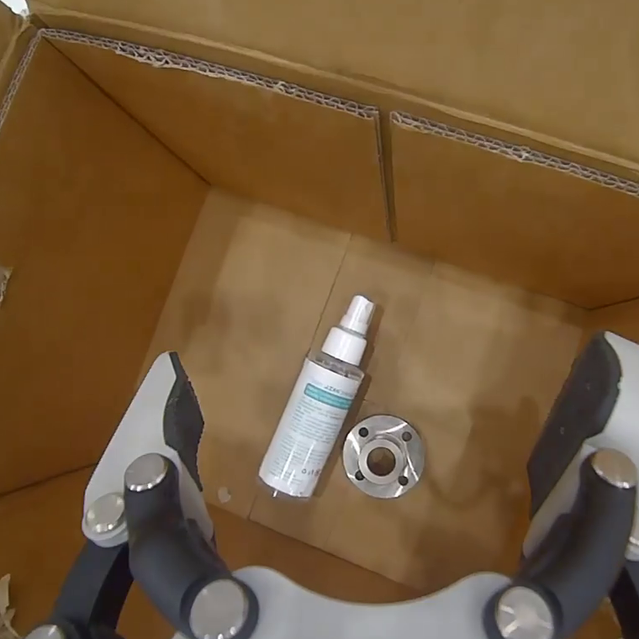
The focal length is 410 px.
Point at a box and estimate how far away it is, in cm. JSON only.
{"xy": [50, 158], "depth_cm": 17.4}
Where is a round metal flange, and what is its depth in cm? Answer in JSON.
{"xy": [382, 447], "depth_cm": 26.3}
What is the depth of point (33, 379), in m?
0.21
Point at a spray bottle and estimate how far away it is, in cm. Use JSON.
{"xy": [326, 386], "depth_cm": 24.3}
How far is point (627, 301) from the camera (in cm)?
22.3
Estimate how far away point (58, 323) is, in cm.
20.9
